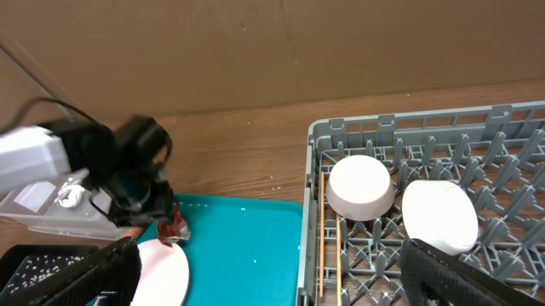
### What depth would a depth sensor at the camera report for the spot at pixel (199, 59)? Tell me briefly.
The camera is 722 millimetres from the spot at pixel (199, 59).

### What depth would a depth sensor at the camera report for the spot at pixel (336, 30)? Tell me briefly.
The camera is 609 millimetres from the spot at pixel (336, 30).

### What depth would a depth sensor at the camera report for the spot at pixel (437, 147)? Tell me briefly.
The camera is 556 millimetres from the spot at pixel (437, 147).

